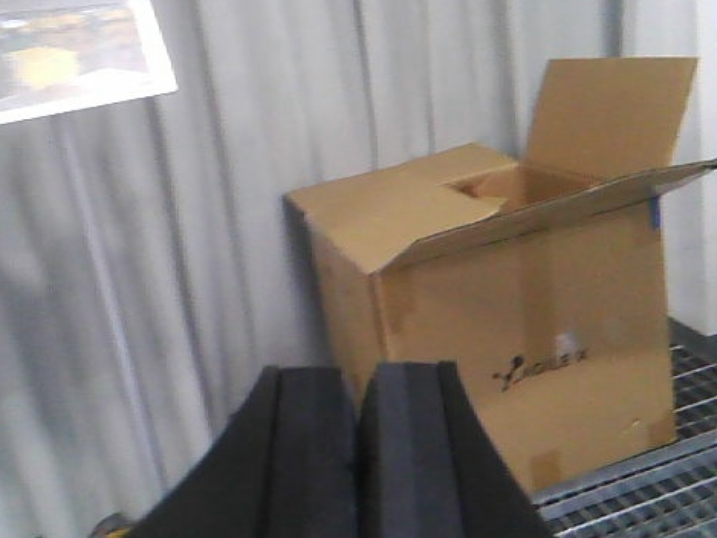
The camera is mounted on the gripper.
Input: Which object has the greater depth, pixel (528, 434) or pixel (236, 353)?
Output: pixel (236, 353)
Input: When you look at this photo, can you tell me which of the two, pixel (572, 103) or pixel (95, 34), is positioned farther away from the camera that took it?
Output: pixel (572, 103)
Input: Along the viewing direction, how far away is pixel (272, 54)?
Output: 5.3 feet
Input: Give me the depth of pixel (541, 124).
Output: 5.1 feet
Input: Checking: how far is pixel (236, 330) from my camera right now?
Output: 5.8 feet
